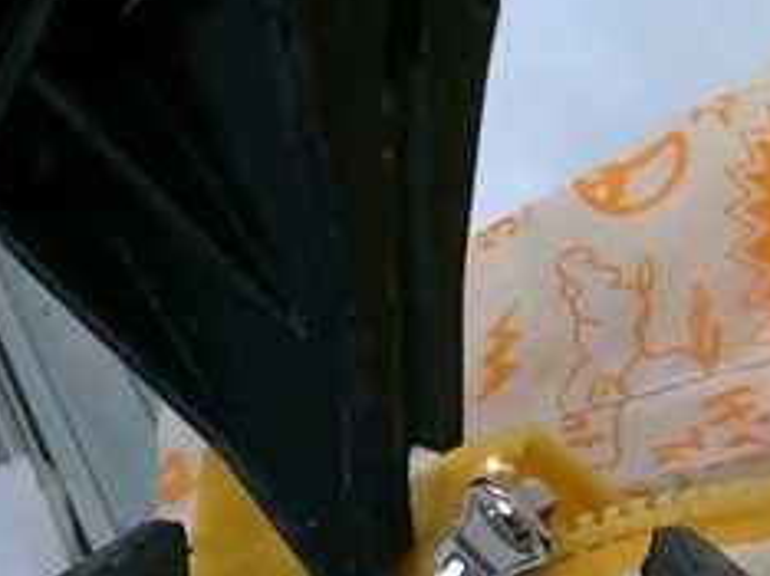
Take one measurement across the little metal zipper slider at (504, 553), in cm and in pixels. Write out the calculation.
Physical size ≈ 1.1 cm
Edges: (451, 527), (534, 568)
Size in pixels = sqrt((534 - 451)^2 + (568 - 527)^2) = 93 px
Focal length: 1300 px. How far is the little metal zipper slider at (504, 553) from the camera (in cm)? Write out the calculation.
Distance = focal length * physical size / size in pixels = 1300 * 1.1 / 93 = 15.4 cm
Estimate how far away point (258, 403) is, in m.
0.166
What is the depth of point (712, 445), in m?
0.314
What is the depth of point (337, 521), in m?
0.163
